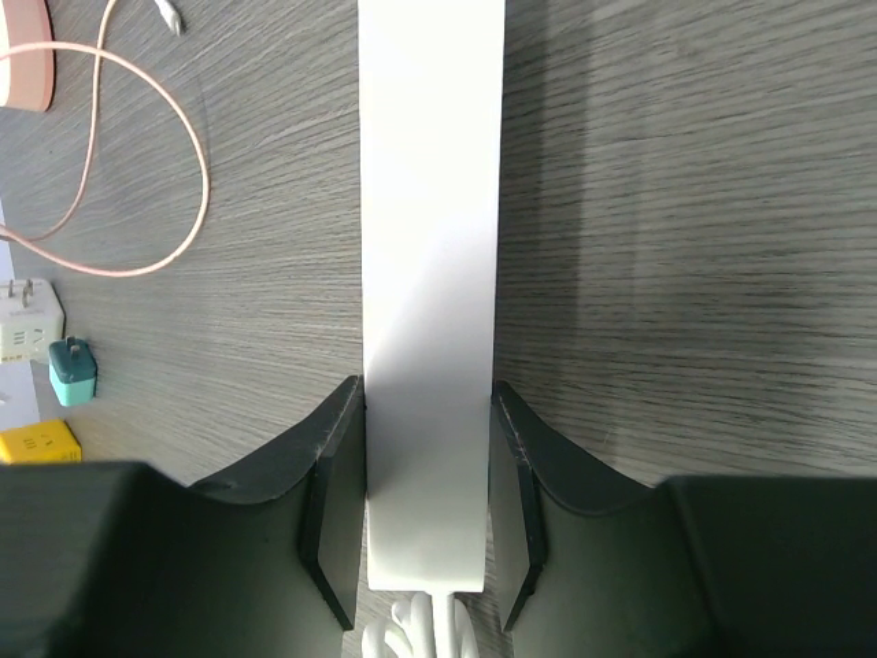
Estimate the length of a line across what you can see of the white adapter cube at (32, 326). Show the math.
Real span ≈ 7.4 cm
Opposite edges: (32, 280), (32, 358)
Apparent span = 358 − 280 = 78 px
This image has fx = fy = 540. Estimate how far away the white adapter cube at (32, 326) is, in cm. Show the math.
Distance = focal length × real span ÷ apparent span = 540 × 7.4 ÷ 78 = 51.2 cm
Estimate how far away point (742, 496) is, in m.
0.033
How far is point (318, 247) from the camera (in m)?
0.223
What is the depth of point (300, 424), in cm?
10.6
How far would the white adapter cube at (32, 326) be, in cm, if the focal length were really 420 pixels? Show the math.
Distance = focal length × real span ÷ apparent span = 420 × 7.4 ÷ 78 = 39.8 cm
